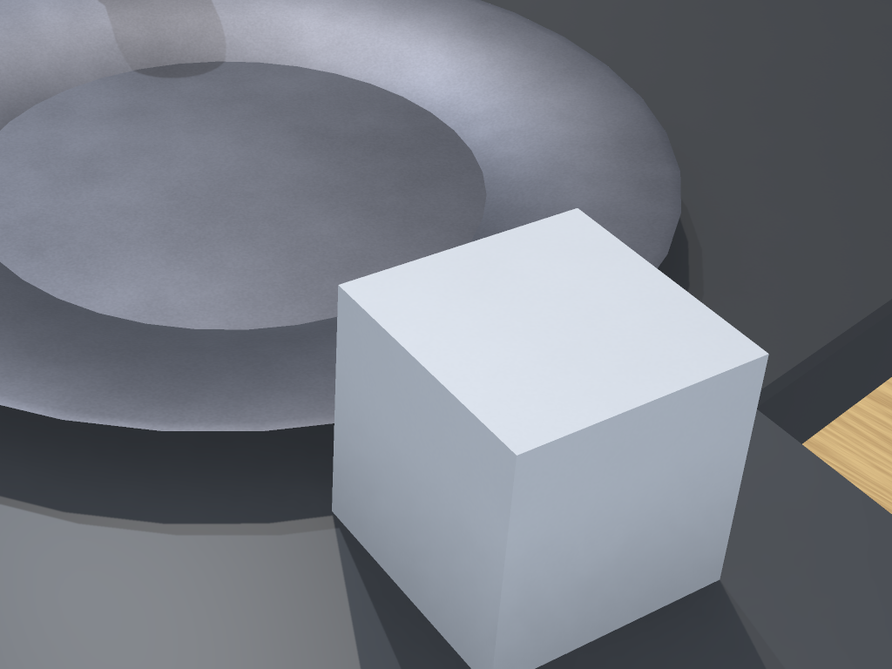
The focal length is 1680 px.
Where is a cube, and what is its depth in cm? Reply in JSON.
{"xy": [539, 436], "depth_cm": 28.0}
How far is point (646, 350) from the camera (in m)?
0.30
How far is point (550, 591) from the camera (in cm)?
30.3
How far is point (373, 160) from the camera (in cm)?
45.4
